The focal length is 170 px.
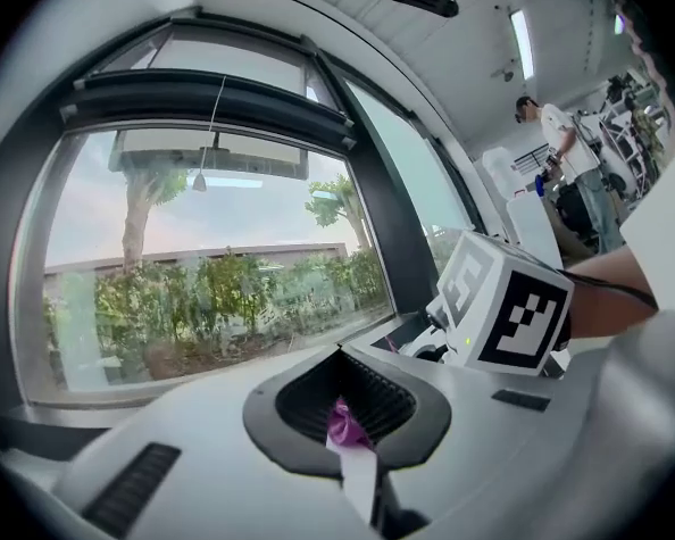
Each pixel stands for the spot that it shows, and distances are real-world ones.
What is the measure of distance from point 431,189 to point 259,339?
48.77 inches

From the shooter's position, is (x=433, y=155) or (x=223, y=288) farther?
(x=433, y=155)

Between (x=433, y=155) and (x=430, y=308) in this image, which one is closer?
(x=430, y=308)

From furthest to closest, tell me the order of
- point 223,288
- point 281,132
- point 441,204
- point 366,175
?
point 441,204 → point 366,175 → point 281,132 → point 223,288

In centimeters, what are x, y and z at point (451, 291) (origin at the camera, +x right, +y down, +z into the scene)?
(8.1, 1.6, 10.8)

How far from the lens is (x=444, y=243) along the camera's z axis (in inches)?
33.76

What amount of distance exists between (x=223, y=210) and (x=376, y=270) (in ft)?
1.339

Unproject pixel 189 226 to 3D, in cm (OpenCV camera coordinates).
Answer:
(-26.9, -7.6, 24.8)

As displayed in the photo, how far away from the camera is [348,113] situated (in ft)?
1.553

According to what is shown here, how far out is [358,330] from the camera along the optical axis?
390mm

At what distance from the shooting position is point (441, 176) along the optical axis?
1413mm

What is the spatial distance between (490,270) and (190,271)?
0.368 m

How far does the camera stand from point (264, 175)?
36.0 cm

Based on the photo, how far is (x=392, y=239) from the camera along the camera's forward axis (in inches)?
17.80

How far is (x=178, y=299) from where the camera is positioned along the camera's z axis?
22.1 centimetres

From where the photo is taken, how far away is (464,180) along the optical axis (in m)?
2.050

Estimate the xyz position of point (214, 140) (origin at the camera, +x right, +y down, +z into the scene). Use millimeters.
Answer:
(-295, -306, 293)

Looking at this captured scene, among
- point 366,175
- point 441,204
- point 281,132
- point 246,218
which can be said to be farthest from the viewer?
point 441,204

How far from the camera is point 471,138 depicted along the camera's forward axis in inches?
93.21

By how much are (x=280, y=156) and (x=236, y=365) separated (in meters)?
0.494

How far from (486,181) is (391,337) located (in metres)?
2.916

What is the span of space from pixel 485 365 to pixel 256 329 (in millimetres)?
315

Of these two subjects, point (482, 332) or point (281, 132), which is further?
point (281, 132)
